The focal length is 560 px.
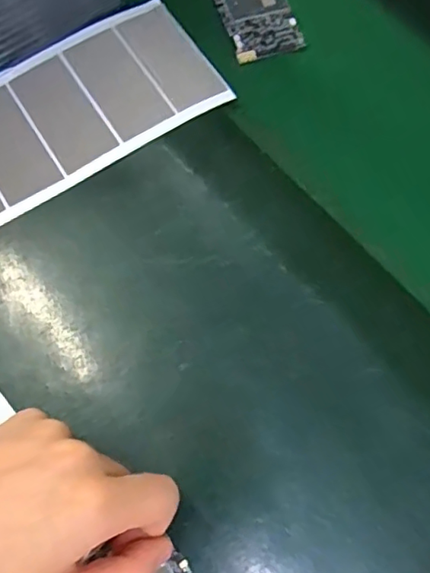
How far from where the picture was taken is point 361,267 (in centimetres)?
31.4

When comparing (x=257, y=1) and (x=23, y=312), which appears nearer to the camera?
(x=23, y=312)

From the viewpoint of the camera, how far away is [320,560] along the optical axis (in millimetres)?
252

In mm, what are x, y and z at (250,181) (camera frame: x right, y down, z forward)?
(19, -58, 319)

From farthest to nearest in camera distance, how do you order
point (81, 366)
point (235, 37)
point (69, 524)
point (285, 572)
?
point (235, 37)
point (81, 366)
point (285, 572)
point (69, 524)

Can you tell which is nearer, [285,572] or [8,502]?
[8,502]

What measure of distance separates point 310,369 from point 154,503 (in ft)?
0.333

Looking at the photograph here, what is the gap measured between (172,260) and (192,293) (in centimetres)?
2.1

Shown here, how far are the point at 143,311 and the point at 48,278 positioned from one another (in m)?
0.055

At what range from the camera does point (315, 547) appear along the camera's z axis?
25.4 centimetres

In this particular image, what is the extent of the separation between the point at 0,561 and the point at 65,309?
127 mm

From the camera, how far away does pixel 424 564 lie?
255 millimetres

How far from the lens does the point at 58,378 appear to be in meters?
0.274

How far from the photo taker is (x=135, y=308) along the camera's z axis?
0.939 feet

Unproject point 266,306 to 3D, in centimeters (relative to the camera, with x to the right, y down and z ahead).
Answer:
(2.6, 1.1, 29.0)

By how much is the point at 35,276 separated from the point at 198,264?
8.7cm

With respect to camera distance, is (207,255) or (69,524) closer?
(69,524)

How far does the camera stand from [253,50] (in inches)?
13.97

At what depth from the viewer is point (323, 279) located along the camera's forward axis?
0.304 metres

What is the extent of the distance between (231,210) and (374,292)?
8.8cm

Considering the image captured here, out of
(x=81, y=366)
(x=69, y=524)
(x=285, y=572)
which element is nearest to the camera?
(x=69, y=524)

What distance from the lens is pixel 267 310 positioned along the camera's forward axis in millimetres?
289

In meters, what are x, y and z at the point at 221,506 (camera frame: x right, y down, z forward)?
(0.003, 0.102, 0.258)
